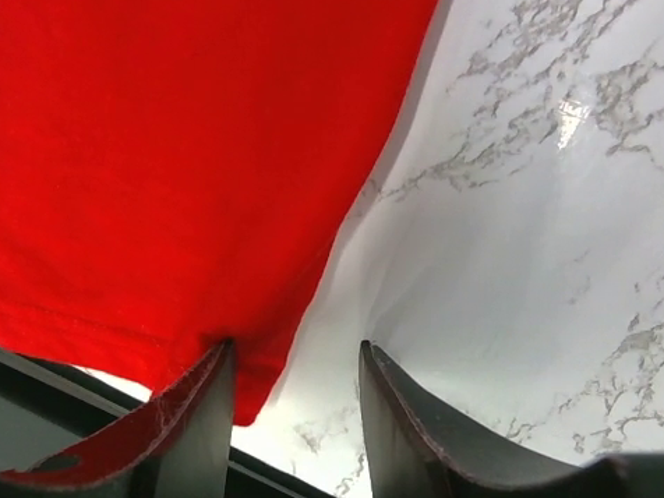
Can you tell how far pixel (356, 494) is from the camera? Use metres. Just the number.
0.171
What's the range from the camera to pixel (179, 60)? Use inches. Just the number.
5.1
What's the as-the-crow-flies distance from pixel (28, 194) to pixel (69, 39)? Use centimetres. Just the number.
4.6
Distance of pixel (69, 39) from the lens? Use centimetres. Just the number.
13.4
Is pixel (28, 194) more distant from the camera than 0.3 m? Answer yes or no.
no
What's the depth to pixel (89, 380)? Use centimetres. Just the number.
18.6
